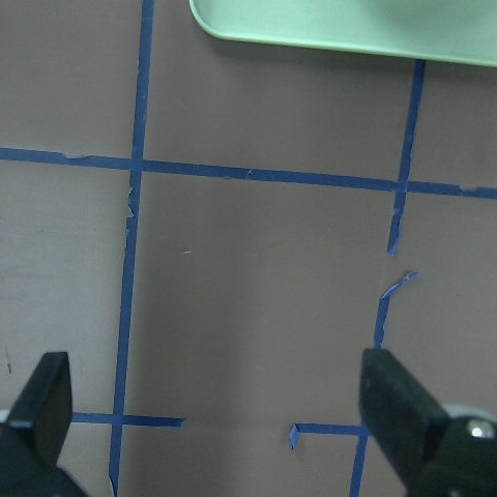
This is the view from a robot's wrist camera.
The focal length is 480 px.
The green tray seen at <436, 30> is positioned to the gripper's right.
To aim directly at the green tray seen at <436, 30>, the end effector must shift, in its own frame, up.
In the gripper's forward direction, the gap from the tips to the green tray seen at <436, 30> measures 11.8 in.
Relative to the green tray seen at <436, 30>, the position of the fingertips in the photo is lower.
